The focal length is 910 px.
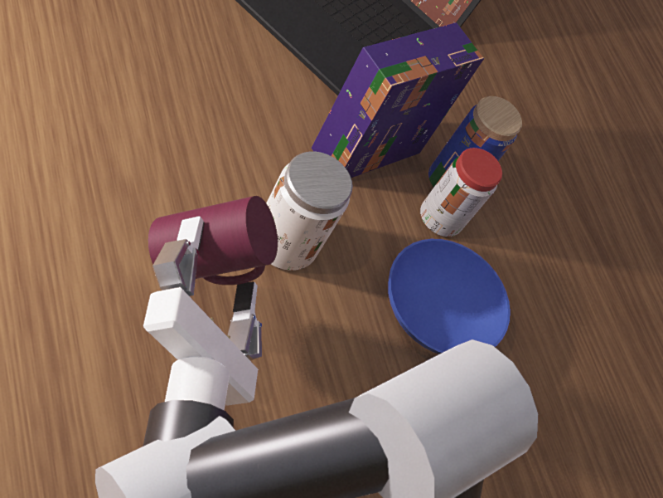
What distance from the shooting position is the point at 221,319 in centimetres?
105.5

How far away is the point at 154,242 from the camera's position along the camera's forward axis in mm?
916

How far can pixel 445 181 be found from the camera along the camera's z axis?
45.85 inches

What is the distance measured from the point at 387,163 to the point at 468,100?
0.212 m

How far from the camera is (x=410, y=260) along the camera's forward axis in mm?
1159

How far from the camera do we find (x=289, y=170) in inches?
40.01

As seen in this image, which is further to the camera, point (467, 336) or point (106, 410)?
point (467, 336)

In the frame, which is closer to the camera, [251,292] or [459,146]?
[251,292]

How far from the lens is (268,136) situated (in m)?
1.217

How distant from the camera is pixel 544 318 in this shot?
47.78 inches

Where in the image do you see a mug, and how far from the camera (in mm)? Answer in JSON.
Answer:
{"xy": [225, 239], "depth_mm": 887}

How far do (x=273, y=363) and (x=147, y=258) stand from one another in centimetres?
19.3

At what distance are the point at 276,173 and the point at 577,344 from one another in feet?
1.504

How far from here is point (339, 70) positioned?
130.7 cm

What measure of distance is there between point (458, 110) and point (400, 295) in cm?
36.0

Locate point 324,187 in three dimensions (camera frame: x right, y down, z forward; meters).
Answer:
(-0.008, -0.069, 1.020)

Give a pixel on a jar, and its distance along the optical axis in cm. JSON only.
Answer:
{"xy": [461, 192], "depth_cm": 114.5}

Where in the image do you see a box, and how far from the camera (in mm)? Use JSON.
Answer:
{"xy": [397, 98], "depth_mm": 1089}

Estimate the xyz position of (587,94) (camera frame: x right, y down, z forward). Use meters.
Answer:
(0.417, -0.252, 1.483)
